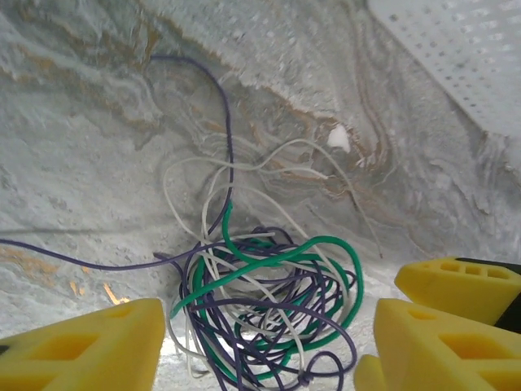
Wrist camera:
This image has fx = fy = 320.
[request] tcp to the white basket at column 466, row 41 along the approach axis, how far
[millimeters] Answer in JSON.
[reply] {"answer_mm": 151}
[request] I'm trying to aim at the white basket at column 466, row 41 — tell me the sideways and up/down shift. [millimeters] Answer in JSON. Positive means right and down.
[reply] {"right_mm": 122, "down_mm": -74}
